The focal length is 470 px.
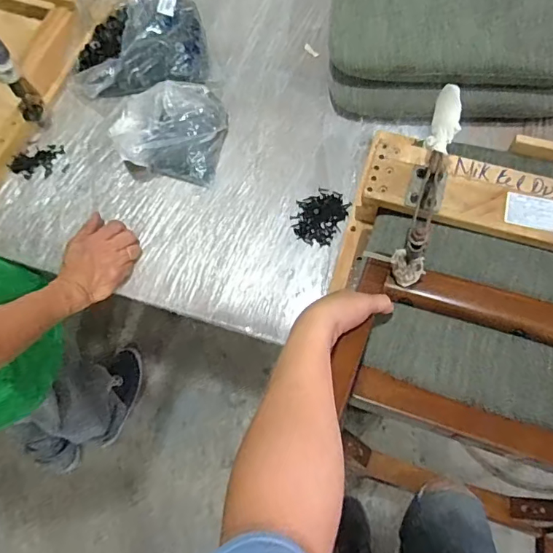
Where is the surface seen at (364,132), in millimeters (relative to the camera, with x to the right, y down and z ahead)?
(160, -257, 805)

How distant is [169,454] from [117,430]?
16.1 centimetres

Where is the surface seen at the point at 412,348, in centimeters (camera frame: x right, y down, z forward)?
(18.3, 9.3, 61.9)

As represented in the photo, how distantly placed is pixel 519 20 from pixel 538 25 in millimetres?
31

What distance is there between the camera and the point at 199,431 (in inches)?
58.99

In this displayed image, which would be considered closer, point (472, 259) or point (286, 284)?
point (472, 259)

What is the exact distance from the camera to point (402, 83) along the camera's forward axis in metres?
0.73

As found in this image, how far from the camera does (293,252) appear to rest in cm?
76.4

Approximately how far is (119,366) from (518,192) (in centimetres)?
123.1

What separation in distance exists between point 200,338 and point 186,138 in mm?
854

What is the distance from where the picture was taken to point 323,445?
43.0 centimetres

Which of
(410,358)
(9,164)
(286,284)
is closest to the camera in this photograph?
(410,358)

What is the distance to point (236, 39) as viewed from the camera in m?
0.92

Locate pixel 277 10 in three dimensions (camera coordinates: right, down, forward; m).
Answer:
(0.004, -0.551, 0.927)

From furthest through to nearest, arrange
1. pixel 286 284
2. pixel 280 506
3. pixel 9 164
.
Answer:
pixel 9 164
pixel 286 284
pixel 280 506

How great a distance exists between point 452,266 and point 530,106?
1.101 feet

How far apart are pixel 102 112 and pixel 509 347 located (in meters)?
0.80

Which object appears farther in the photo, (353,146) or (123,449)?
(123,449)

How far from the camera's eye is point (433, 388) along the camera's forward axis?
1.995 feet

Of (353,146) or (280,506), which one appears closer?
(280,506)

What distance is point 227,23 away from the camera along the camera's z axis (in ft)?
3.07

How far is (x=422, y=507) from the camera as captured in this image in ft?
2.58

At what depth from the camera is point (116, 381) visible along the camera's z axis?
148.7 cm
